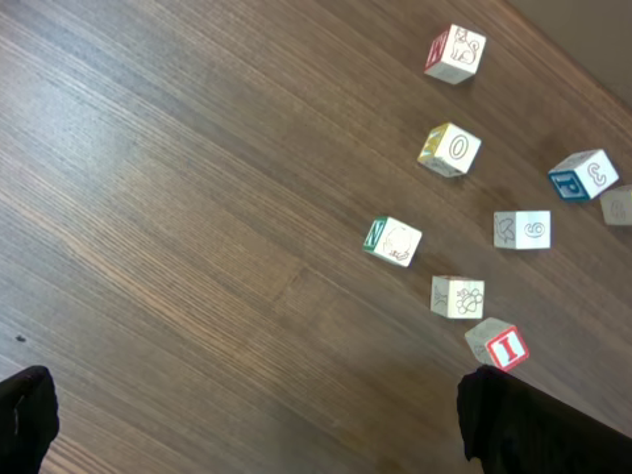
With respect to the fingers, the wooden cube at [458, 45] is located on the right.
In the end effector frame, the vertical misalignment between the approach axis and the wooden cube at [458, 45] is 0.06 meters up.
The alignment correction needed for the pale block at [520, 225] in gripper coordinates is 0.20 meters to the right and 0.07 meters down.
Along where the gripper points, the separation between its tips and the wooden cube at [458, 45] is 0.29 meters.
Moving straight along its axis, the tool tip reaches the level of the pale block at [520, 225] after 0.24 meters.
